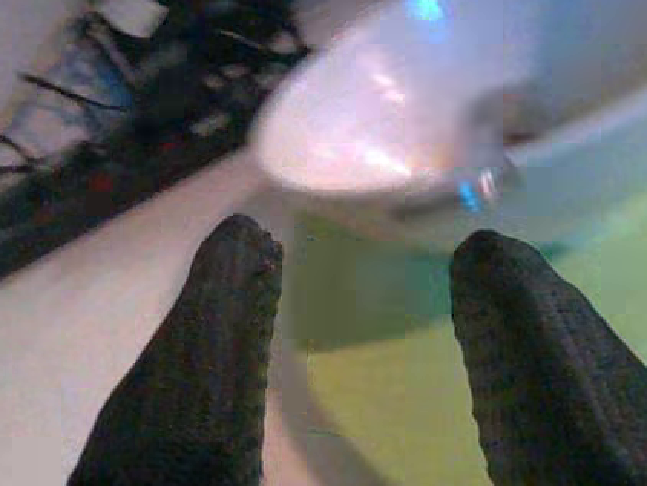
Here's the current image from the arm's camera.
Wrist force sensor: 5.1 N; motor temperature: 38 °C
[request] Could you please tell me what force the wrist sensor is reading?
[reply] The wrist force sensor reads 5.1 N.
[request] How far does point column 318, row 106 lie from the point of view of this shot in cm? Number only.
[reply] 22.7
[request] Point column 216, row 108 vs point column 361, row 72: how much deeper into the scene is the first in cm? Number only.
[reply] 18.2
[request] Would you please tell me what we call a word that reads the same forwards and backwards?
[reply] A palindrome.
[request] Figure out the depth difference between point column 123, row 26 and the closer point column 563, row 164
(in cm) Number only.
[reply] 40.9
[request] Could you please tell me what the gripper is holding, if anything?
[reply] Nothing that I can see.
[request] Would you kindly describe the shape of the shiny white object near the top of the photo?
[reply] It looks smooth and rounded, with a curved end.
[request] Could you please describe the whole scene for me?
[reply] Two dark, ridged gripper fingers reach up from the bottom of a blurry close-up view. Beyond them is a glossy white, rounded object, with green and yellowish-green areas below it and to the right. In the upper left is a cluttered dark area beside a pale surface.
